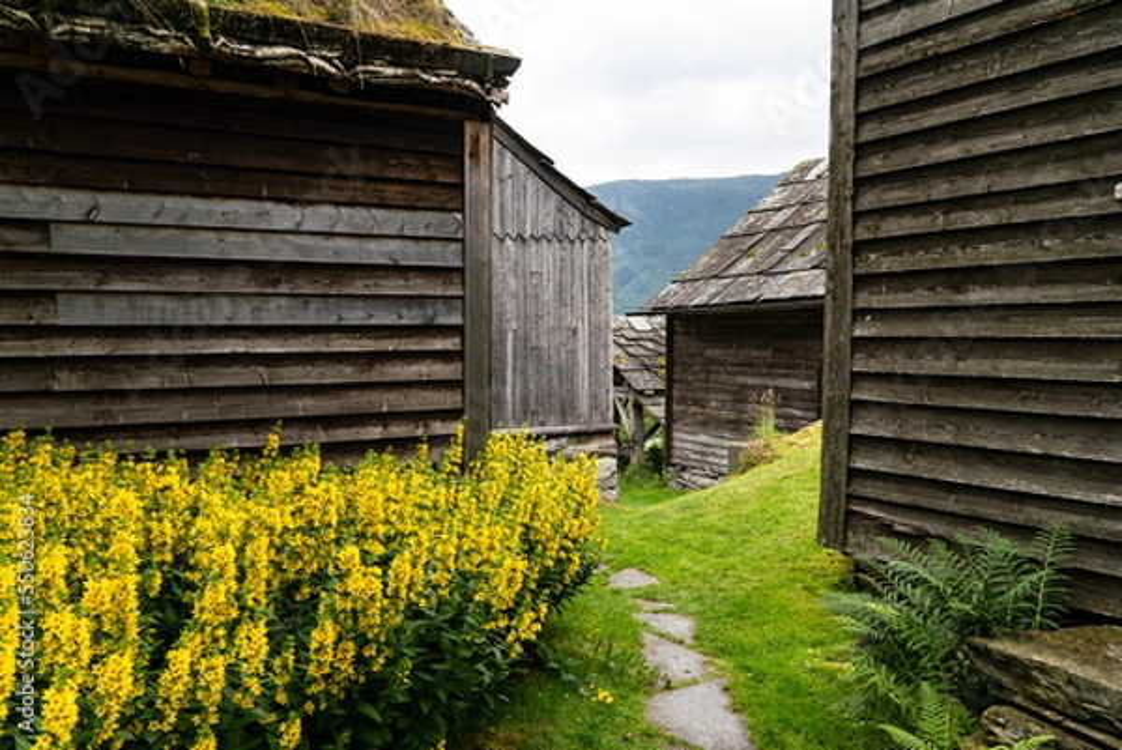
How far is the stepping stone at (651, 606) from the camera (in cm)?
609.0
